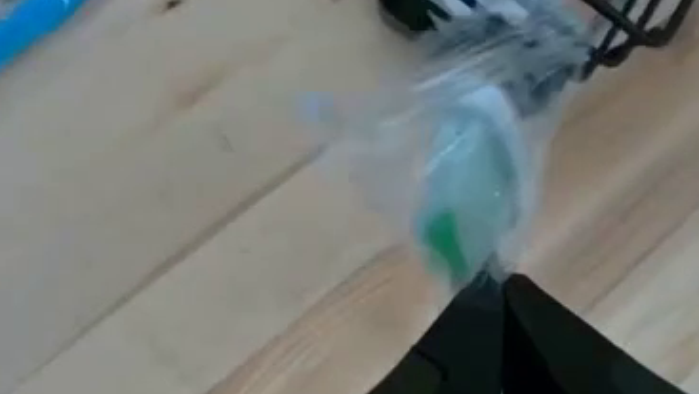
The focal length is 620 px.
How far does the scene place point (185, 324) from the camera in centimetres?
23.8

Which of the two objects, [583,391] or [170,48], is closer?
[583,391]

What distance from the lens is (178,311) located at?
0.24 m

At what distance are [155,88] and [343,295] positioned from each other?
104 mm

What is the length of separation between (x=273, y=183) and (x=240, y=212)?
1.6cm

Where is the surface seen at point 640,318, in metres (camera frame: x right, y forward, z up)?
(0.127, 0.254, -0.053)

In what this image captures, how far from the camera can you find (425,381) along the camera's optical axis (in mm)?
66

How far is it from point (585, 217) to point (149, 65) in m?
0.18

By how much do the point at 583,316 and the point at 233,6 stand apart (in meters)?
0.19

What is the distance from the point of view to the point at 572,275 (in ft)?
0.82

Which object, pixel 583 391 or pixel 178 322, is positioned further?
pixel 178 322

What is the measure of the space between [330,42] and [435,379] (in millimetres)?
195

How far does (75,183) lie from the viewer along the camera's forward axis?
0.774 ft

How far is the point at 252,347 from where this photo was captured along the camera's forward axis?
0.789 ft

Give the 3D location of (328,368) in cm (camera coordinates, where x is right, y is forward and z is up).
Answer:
(-0.7, 24.3, -6.6)

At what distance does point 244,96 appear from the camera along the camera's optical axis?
24.1cm

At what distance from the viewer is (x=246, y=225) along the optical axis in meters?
0.24

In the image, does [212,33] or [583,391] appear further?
[212,33]

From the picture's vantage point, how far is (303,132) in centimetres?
24.3

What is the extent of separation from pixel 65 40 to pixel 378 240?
0.13m

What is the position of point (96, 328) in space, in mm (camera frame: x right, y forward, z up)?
(-89, 236, -47)
